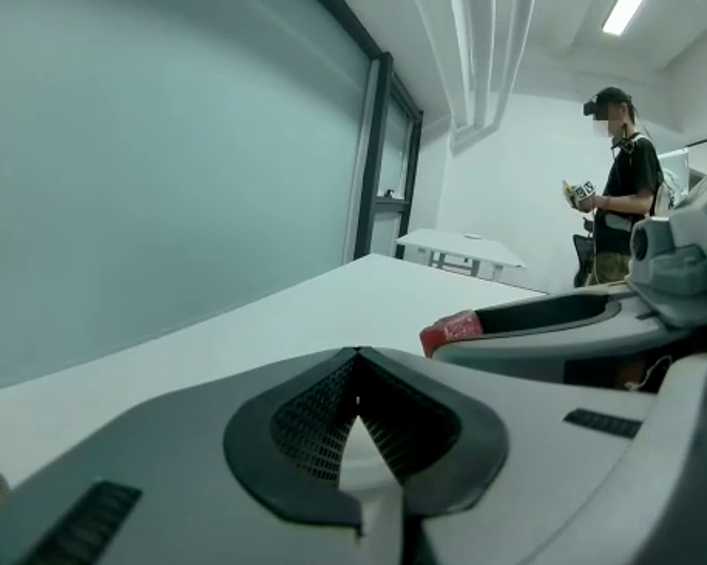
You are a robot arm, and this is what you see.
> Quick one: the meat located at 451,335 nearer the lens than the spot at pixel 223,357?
yep
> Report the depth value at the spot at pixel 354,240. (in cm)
133.6
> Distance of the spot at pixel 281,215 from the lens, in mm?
807
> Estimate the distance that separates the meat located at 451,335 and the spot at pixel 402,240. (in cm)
105.9
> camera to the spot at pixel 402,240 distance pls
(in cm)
113.0
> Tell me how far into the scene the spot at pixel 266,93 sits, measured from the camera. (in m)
0.547
